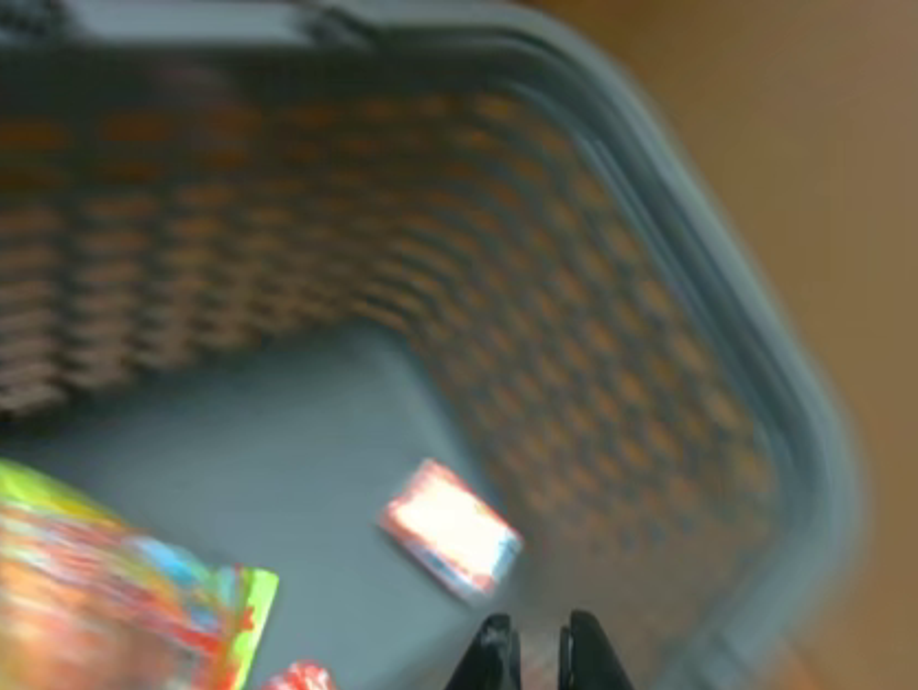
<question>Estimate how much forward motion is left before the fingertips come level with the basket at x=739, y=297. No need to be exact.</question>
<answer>Roughly 25 centimetres.</answer>
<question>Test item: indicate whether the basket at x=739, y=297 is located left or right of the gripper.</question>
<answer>Right.</answer>
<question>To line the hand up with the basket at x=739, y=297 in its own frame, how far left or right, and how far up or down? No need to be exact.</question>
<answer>Right: 9 centimetres / down: 3 centimetres.</answer>
